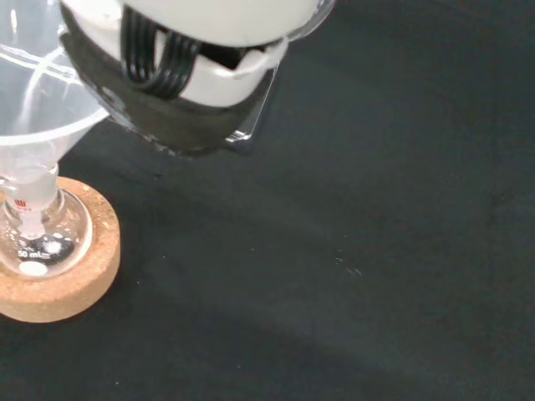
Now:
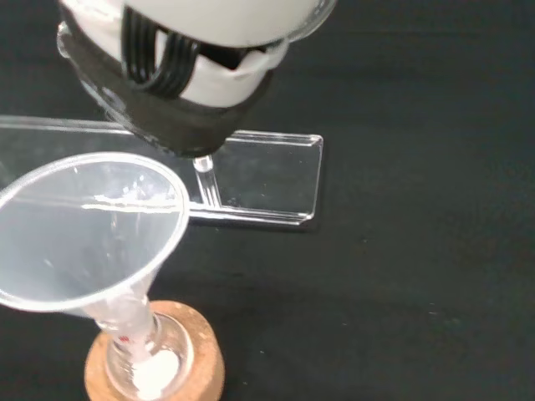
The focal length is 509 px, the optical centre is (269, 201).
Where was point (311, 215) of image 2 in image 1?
[248, 136]
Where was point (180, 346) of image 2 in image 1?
[78, 229]
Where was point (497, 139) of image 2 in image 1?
[443, 116]
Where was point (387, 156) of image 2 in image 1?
[337, 100]
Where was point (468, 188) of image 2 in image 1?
[403, 153]
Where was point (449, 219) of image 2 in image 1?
[378, 177]
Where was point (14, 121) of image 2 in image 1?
out of view
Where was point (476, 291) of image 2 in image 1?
[383, 249]
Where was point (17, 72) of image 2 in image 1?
out of view
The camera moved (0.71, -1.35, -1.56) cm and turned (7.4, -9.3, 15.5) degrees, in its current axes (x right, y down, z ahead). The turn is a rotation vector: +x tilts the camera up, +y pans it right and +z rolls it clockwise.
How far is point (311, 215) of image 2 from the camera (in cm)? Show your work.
Same point in image 1: (248, 136)
Lens distortion: small
With the camera's turn undone = (248, 136) rotated by (-7.4, 9.3, -15.5) degrees = (322, 198)
Disparity in y = 198 - 215 = -17 px
Pixels from centre = 198 - 201 = -3 px
Depth = (focal length * move down - pixels from centre * move ahead) / disparity = (509 * (-1.35) - (-3) * (-1.56)) / (-17) = (-687.15 - 4.68) / (-17) = -691.83 / (-17) = 40.7 cm
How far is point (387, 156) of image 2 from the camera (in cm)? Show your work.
Same point in image 1: (337, 100)
Lens distortion: small
With the camera's turn undone = (337, 100) rotated by (-7.4, 9.3, -15.5) degrees = (399, 138)
Disparity in y = 138 - 156 = -18 px
Pixels from centre = 138 - 201 = -63 px
Depth = (focal length * move down - pixels from centre * move ahead) / disparity = (509 * (-1.35) - (-63) * (-1.56)) / (-18) = (-687.15 - 98.28) / (-18) = -785.43 / (-18) = 43.6 cm
